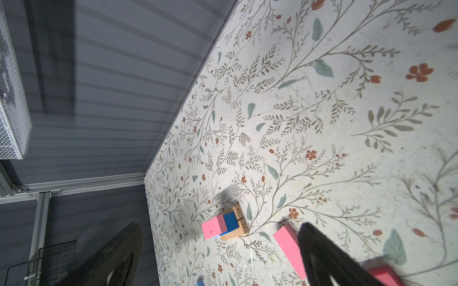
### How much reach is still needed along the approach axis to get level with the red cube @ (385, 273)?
~1.0 inches

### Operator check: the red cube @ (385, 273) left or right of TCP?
right

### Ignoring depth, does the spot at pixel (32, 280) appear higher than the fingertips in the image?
no

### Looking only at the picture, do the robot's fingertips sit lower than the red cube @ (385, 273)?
no

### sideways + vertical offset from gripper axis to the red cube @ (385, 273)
6.7 inches to the right, then 3.9 inches down

